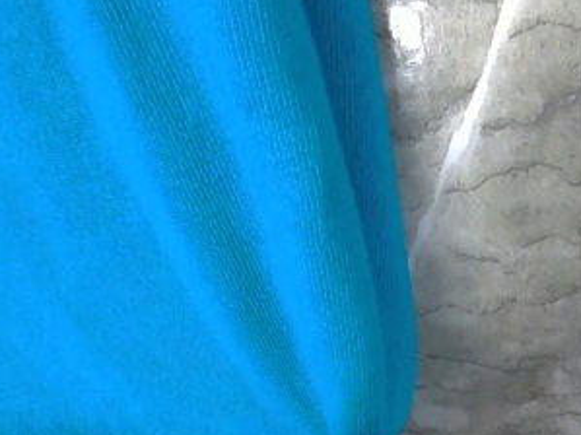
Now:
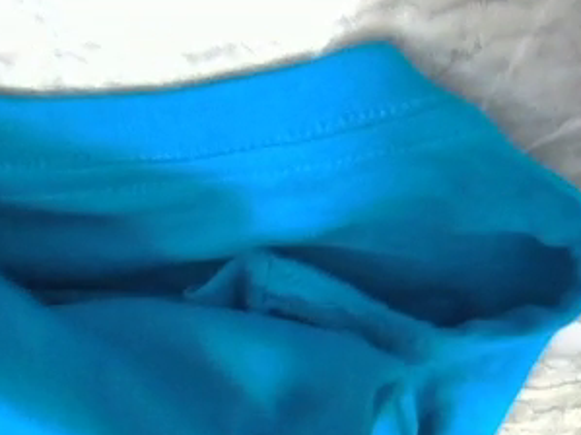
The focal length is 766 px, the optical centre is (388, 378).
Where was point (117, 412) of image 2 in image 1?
out of view
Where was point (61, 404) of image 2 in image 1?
out of view
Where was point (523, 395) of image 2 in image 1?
out of view
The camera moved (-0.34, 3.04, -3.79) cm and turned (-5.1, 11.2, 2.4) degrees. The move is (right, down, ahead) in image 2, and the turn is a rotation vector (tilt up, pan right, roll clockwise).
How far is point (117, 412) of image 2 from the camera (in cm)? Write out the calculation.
Same point in image 1: out of view, so can't triangulate
Estimated depth ≈ 16.6 cm
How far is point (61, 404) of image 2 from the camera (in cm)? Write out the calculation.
Same point in image 1: out of view, so can't triangulate
Estimated depth ≈ 16.1 cm
